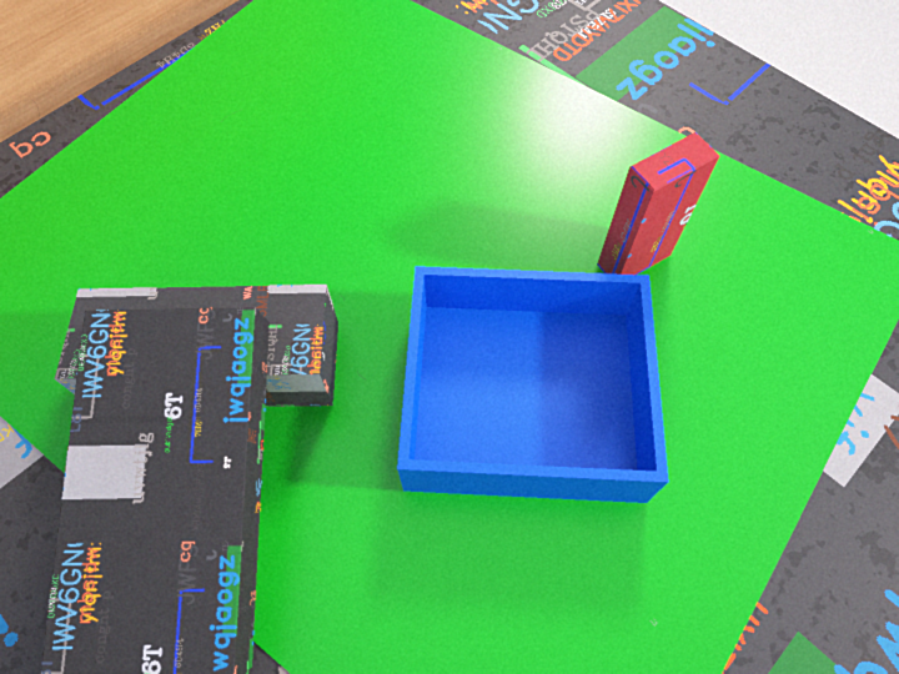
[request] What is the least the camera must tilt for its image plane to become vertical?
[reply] 63°
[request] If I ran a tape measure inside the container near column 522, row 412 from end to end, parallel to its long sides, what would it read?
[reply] 10.3cm
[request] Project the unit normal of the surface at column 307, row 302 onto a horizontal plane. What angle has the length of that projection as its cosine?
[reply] 90°
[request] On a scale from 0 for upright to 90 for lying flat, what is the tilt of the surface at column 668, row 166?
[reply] 90°
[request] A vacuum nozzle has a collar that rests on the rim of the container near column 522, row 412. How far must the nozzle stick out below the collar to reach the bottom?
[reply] 3.2cm
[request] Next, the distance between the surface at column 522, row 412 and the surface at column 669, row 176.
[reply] 12.6cm
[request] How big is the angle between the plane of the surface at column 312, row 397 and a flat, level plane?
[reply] 90°
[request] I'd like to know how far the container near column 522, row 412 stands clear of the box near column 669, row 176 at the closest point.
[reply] 1.5cm
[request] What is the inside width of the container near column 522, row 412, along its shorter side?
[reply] 9.1cm
